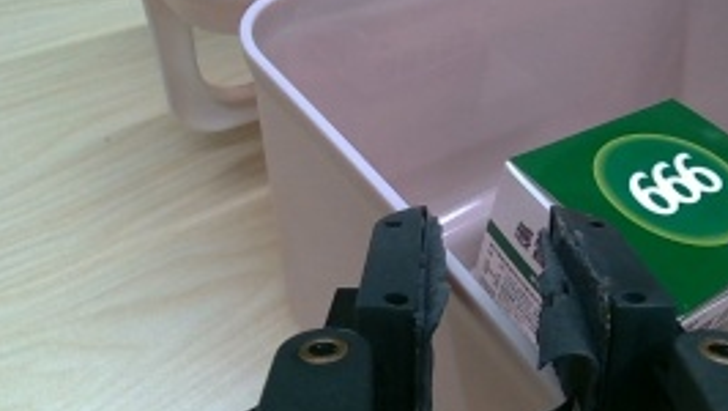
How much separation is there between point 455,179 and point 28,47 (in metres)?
0.259

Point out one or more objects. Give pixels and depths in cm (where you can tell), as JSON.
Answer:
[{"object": "green packet", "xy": [682, 195], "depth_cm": 18.3}, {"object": "box wall", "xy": [327, 108]}]

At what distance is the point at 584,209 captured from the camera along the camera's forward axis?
0.586 ft

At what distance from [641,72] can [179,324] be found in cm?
23.5

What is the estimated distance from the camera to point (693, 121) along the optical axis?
0.692ft

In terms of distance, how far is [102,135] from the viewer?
0.314m

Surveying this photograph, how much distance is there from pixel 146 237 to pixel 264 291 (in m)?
0.060

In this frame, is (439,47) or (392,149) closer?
(439,47)

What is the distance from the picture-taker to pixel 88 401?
8.62 inches

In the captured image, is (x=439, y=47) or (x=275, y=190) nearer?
(x=275, y=190)

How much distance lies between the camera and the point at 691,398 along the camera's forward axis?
6.0 centimetres

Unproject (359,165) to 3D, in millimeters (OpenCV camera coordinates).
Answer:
(0, -7, 109)

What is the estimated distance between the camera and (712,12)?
0.811ft

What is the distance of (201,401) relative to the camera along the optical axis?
219mm

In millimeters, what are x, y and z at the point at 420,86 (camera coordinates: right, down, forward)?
(21, -43, 216)

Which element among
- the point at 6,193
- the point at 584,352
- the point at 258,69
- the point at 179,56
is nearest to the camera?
the point at 584,352

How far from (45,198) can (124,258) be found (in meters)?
0.053

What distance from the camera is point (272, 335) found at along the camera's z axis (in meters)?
0.237
